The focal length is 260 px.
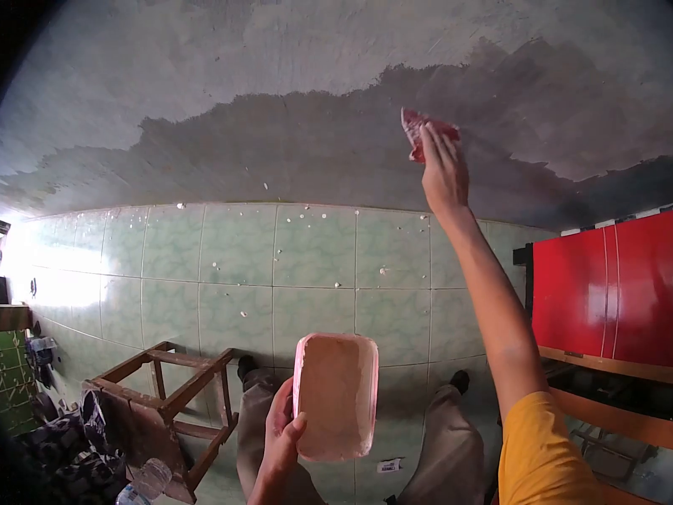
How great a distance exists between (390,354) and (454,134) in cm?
78.2

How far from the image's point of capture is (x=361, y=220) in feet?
3.143

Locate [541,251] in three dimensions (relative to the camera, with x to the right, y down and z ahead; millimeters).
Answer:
(793, -12, 778)

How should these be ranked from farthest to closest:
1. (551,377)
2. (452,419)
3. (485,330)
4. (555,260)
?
(551,377) > (555,260) > (452,419) > (485,330)

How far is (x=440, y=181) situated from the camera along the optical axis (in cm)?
37.2

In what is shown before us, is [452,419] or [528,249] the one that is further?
[528,249]

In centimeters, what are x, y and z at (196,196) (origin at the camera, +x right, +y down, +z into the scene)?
(-53.5, -21.3, 86.4)

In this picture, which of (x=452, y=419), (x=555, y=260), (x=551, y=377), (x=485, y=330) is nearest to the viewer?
(x=485, y=330)

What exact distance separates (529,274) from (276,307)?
101.4 cm

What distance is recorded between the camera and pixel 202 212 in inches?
35.60

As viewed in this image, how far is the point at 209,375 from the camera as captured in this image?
629 millimetres

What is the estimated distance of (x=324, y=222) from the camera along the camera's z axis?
94.0 centimetres

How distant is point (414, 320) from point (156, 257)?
41.69 inches

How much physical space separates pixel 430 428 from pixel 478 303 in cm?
54.9

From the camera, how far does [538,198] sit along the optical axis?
2.379ft

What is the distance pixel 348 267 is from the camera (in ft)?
3.035

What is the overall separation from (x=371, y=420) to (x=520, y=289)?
3.461 ft

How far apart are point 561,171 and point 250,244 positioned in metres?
1.022

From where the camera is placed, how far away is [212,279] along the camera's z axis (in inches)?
34.64

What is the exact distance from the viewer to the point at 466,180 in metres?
0.383

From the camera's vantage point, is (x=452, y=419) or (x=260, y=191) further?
(x=260, y=191)

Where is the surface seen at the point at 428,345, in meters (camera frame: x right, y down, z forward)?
(0.351, 0.360, 0.911)

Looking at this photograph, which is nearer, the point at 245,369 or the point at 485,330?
the point at 485,330
